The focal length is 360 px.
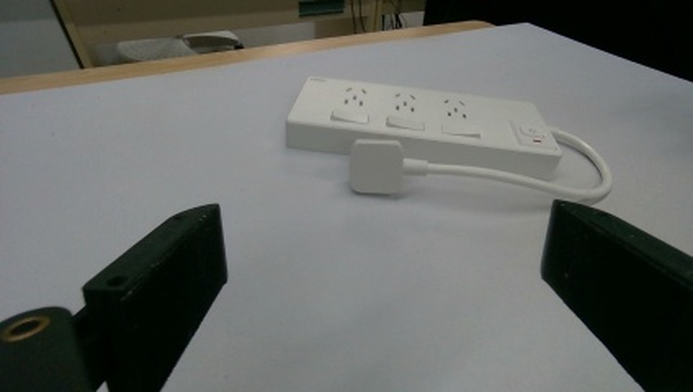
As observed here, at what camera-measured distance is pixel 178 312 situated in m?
0.074

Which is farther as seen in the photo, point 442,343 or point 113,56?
point 113,56

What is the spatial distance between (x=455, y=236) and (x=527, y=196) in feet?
0.252

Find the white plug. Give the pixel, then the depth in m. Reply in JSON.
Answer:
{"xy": [376, 165], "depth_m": 0.241}

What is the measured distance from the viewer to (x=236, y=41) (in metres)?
1.942

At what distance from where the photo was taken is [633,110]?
0.385 m

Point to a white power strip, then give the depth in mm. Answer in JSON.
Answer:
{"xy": [420, 124], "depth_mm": 279}

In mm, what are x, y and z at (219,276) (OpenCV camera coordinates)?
(-33, 21, 91)

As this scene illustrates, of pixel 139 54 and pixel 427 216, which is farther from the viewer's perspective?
pixel 139 54

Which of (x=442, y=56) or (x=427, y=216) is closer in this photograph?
(x=427, y=216)

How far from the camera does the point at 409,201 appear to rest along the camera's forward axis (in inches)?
9.86

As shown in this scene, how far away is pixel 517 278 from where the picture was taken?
206 mm

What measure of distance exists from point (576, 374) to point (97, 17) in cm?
149.5

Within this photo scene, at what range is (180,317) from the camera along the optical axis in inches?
2.95

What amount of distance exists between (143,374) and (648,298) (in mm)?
95

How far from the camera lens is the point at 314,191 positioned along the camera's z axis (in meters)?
0.252

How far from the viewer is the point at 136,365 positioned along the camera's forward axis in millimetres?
62

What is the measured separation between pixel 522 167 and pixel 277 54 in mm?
358

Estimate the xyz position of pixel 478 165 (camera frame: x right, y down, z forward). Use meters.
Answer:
(0.103, -0.024, 0.277)
